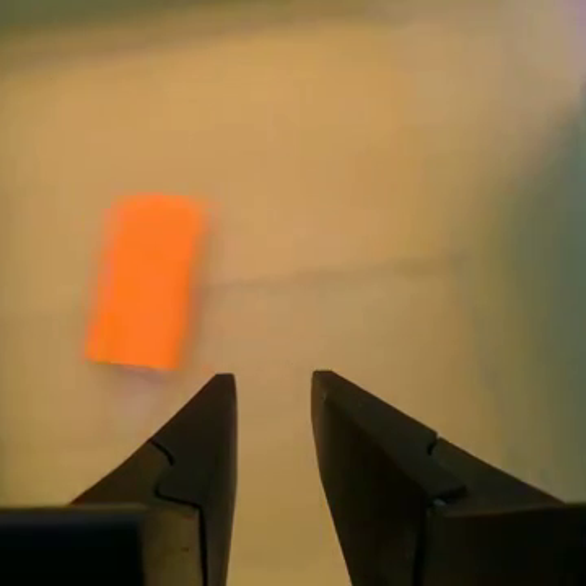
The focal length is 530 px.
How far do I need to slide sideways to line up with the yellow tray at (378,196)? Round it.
Right: 5 cm
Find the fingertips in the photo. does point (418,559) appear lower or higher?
Lower
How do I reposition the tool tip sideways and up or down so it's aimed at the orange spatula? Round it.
Left: 4 cm, up: 0 cm
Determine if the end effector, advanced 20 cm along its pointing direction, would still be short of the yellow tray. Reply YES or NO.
NO
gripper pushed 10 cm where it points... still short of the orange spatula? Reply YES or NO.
NO
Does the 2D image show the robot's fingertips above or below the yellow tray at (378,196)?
Below
